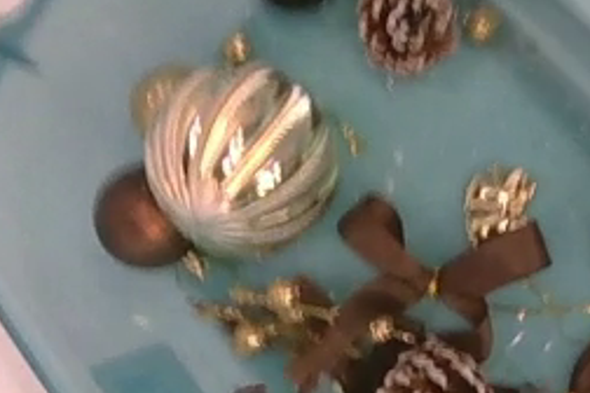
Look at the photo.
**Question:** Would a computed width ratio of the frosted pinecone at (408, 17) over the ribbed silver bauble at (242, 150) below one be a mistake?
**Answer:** no

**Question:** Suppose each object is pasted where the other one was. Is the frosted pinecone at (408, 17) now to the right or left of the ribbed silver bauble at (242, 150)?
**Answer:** left

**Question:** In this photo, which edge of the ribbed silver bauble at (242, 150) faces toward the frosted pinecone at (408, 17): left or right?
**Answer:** right

